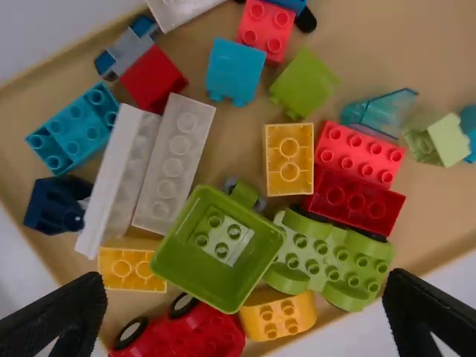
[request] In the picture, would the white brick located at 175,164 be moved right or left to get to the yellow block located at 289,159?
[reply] right
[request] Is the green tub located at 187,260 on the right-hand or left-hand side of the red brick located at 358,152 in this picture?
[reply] left
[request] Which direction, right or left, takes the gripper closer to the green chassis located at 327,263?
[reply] right
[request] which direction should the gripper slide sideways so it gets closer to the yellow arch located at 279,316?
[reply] right
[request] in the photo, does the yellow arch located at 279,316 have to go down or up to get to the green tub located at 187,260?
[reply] up
